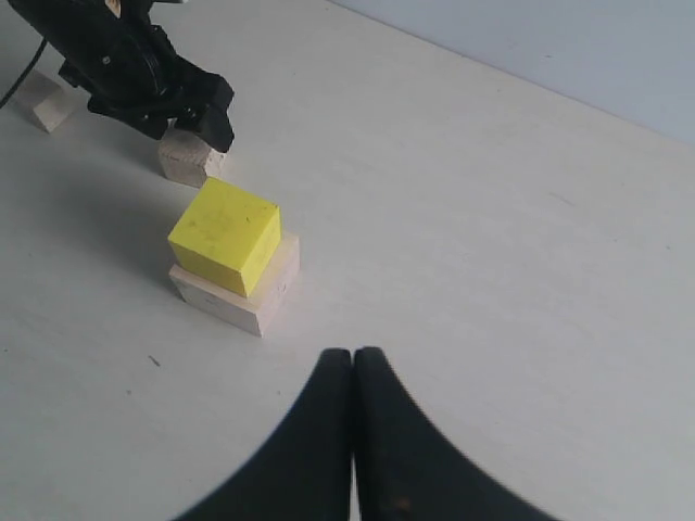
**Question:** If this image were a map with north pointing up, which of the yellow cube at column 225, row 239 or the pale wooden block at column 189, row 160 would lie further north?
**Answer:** The pale wooden block

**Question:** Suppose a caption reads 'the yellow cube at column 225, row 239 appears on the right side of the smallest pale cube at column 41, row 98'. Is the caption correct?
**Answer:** Yes

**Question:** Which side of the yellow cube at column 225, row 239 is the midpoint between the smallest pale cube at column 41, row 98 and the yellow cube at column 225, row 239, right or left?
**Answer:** Left

